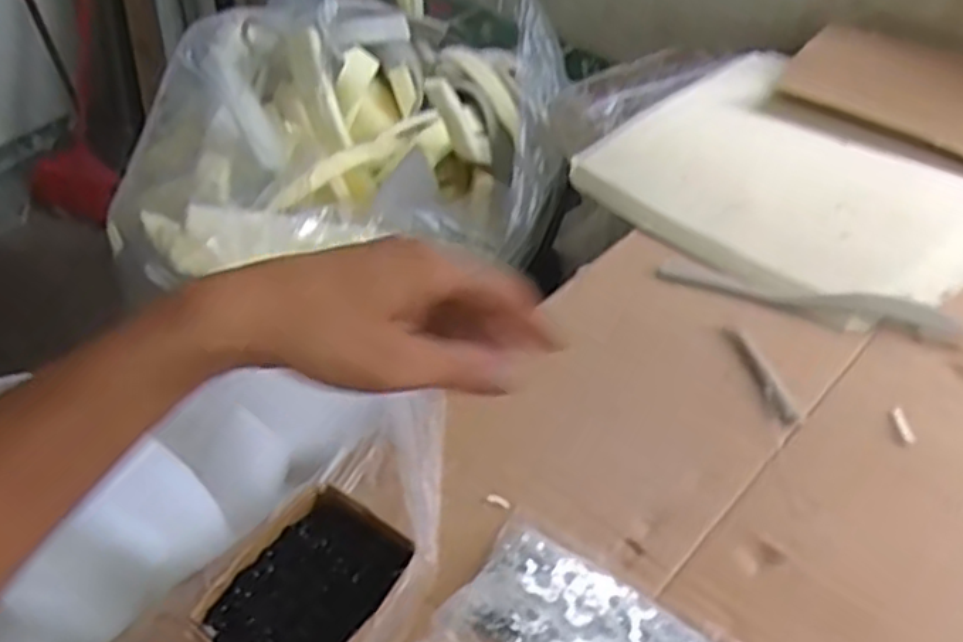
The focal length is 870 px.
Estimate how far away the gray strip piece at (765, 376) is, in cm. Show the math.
Endpoints: (727, 326), (795, 425)
Actual size ≈ 11.5 cm
Size in pixels = sqrt((795 - 727)^2 + (425 - 326)^2) = 120 px
Depth = focal length * actual size / size in pixels = 870 * 11.5 / 120 = 83.4 cm
